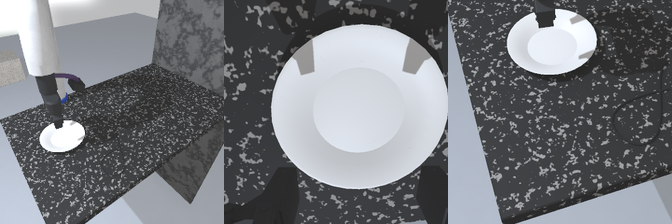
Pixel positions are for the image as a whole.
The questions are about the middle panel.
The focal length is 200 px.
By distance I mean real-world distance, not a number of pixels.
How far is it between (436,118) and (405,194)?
0.11 metres

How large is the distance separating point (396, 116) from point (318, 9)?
11.8cm

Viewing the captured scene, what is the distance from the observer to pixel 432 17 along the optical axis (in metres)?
0.16

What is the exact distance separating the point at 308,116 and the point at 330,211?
0.419 feet

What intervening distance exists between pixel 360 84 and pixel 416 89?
50 mm

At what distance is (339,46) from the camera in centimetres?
16.0

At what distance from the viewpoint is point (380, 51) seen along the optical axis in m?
0.16

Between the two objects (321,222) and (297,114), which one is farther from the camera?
(321,222)

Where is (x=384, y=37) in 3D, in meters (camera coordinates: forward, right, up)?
(0.154, 0.038, 0.057)

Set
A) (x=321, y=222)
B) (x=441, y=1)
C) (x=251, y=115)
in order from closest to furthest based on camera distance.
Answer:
(x=441, y=1), (x=251, y=115), (x=321, y=222)

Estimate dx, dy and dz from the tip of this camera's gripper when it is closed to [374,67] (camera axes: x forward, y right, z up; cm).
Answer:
(5.8, 2.0, 8.0)

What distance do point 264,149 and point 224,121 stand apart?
4.7 centimetres

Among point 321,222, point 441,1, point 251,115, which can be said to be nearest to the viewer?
point 441,1

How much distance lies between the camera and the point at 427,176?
0.337 ft

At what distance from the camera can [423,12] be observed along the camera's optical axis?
0.530ft

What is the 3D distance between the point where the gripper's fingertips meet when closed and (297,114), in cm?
9.4

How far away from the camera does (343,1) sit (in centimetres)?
16.1

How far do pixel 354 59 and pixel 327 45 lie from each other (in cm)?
2.6

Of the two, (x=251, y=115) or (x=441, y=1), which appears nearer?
(x=441, y=1)

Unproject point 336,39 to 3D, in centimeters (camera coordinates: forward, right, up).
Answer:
(15.5, 0.0, 5.6)

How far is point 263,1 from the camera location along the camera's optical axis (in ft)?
0.54

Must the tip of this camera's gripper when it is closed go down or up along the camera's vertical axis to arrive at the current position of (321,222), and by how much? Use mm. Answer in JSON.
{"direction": "down", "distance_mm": 96}

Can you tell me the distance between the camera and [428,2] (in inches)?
6.25

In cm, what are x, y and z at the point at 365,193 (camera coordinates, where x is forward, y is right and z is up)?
(23.2, 3.4, -9.5)

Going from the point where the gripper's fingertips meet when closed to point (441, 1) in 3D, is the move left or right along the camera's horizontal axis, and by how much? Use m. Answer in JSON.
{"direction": "right", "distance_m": 0.072}

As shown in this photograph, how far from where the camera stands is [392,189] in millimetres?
229
